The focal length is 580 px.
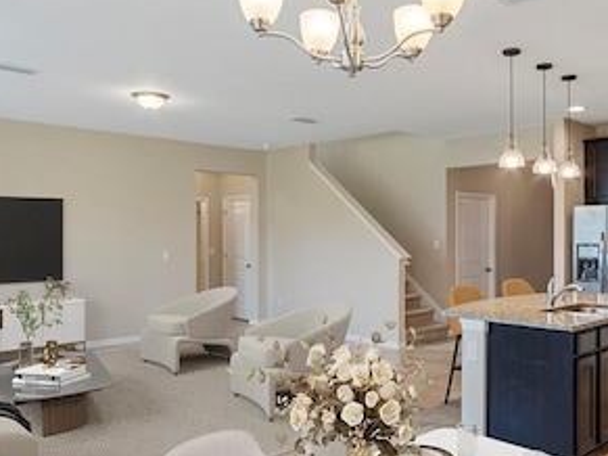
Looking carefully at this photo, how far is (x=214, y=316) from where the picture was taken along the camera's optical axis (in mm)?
6369

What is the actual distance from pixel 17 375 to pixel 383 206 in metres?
5.82

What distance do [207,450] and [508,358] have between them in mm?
2620

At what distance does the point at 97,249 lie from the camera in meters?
7.29

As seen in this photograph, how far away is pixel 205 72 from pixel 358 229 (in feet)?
12.3

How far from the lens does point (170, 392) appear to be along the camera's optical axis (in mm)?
5270

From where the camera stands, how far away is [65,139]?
704 cm

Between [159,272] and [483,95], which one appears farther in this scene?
[159,272]

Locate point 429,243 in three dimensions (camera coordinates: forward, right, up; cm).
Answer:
(818, 172, -21)

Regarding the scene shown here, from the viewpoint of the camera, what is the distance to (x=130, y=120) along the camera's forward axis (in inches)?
261

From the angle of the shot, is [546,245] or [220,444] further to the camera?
[546,245]

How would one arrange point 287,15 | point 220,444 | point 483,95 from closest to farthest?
1. point 220,444
2. point 287,15
3. point 483,95

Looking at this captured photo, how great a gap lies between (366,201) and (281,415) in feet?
25.1

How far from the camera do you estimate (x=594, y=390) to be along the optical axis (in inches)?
152

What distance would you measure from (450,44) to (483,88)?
4.41 feet

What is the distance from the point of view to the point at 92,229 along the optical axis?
23.8ft

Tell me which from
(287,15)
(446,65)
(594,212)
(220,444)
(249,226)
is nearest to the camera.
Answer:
(220,444)

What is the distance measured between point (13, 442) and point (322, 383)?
2273mm

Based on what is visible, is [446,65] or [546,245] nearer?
[446,65]

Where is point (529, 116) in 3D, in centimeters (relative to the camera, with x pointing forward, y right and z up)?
(637, 242, 121)

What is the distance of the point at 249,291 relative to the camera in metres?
9.39

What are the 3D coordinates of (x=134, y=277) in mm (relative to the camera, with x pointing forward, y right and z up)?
(7627, -2281, -651)

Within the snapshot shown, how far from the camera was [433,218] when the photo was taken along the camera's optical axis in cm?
810
